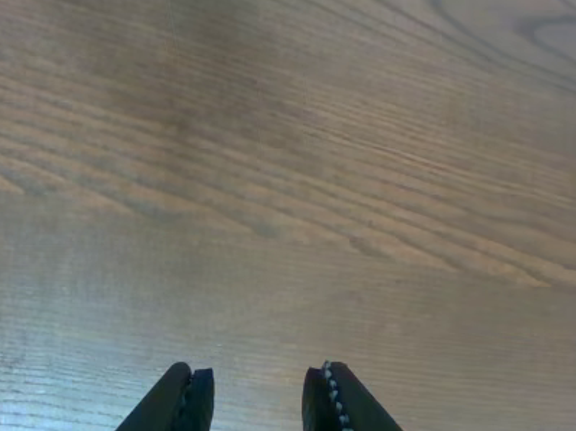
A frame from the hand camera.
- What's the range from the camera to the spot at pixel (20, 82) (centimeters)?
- About 31.1 centimeters.
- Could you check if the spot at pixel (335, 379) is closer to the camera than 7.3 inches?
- Yes.
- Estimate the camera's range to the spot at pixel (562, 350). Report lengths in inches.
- About 17.4 inches.
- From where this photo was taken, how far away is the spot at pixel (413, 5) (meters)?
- About 0.431 meters.
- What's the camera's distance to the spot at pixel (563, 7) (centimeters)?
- About 49.5 centimeters.
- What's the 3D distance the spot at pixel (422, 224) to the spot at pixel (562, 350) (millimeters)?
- About 186 millimeters.
